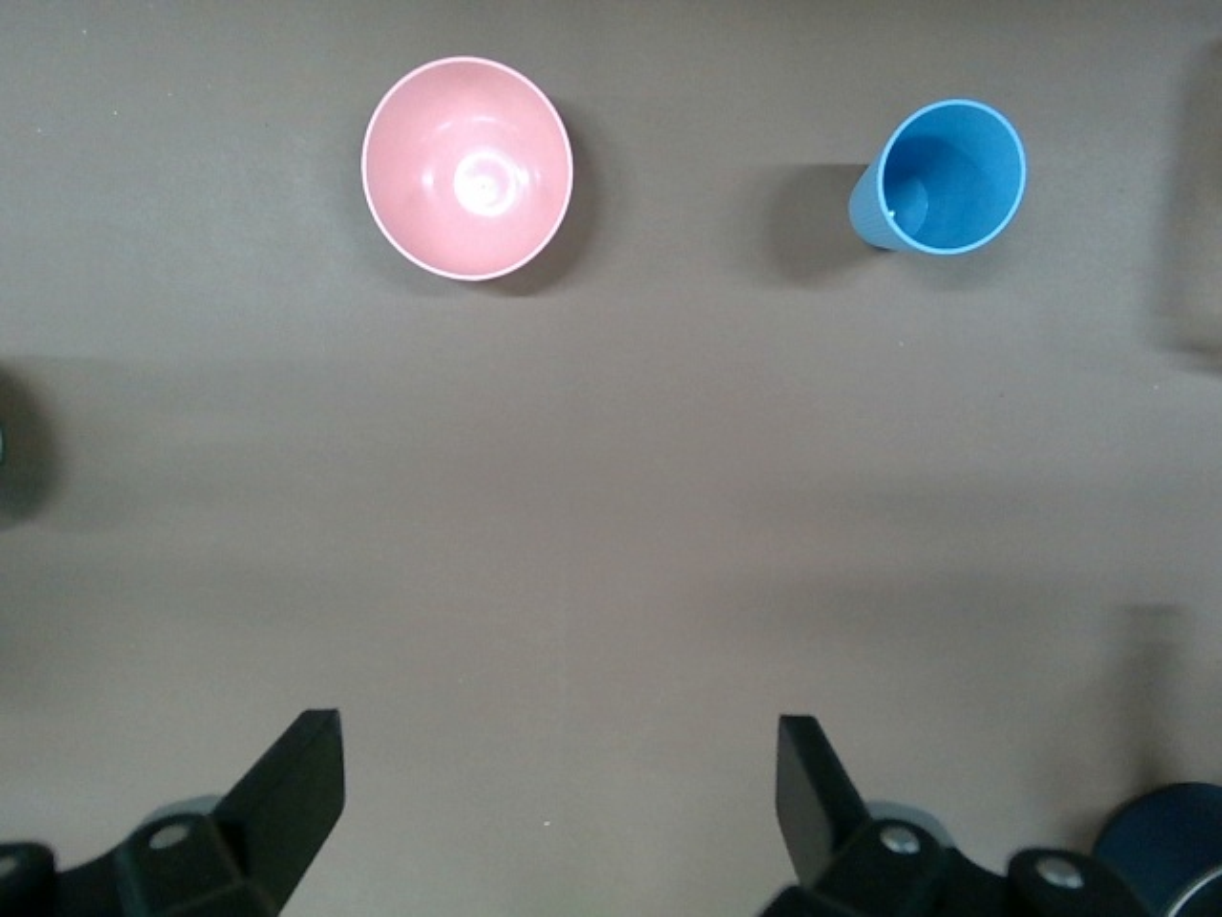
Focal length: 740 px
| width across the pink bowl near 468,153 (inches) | 5 |
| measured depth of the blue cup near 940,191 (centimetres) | 49 |
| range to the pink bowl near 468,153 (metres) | 0.51 |
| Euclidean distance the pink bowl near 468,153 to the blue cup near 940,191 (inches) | 13 |
